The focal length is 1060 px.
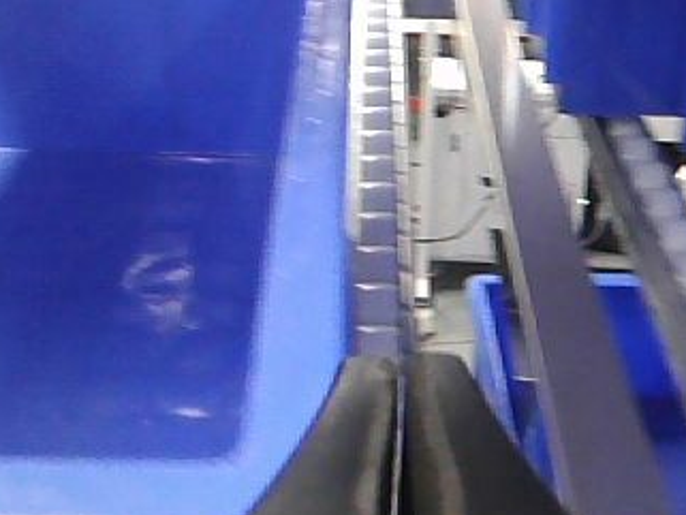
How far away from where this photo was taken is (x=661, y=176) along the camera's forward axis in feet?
2.21

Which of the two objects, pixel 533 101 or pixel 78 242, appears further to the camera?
pixel 533 101

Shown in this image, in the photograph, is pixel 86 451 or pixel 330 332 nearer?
pixel 330 332

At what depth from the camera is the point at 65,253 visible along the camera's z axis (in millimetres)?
577

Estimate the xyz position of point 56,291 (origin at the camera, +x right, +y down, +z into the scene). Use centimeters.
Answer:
(-14.3, 1.6, 54.6)

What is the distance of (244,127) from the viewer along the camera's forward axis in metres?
0.66

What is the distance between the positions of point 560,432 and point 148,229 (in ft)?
0.91

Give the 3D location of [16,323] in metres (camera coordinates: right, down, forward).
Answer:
(-0.156, 0.031, 0.523)

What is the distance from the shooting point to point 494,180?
60.4 cm

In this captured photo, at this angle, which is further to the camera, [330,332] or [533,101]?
[533,101]

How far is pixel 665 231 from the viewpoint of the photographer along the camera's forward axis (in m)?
0.62

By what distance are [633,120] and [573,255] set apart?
243 millimetres

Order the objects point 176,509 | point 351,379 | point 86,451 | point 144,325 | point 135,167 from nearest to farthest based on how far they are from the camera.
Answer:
point 351,379 → point 176,509 → point 86,451 → point 144,325 → point 135,167

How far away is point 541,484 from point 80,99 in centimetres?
60.3

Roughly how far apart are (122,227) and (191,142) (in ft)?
0.30

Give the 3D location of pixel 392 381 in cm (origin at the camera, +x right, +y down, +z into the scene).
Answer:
(0.5, 1.3, 10.9)

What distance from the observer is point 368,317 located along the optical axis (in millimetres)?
418

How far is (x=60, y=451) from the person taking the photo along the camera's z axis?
0.45m

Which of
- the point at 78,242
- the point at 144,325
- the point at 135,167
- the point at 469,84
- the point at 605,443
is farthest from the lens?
the point at 469,84

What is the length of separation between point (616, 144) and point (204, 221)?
0.962 feet

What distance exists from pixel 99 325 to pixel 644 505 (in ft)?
0.88

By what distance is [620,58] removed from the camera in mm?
690

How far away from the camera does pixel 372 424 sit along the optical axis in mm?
99
